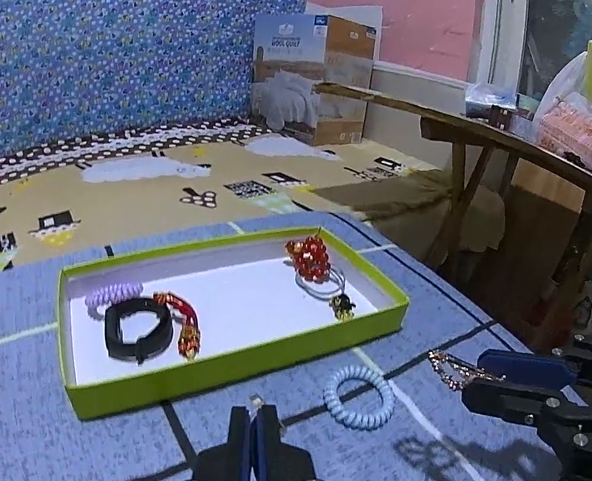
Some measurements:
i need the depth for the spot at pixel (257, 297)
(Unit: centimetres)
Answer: It's roughly 33.3 centimetres from the lens.
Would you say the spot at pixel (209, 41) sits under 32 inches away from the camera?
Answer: No
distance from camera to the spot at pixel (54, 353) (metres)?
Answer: Its depth is about 0.232 metres.
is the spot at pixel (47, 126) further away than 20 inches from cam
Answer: Yes
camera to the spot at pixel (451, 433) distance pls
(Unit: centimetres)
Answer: 22.0 centimetres or so.
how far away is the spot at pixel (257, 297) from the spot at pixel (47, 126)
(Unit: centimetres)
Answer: 118.9 centimetres or so.
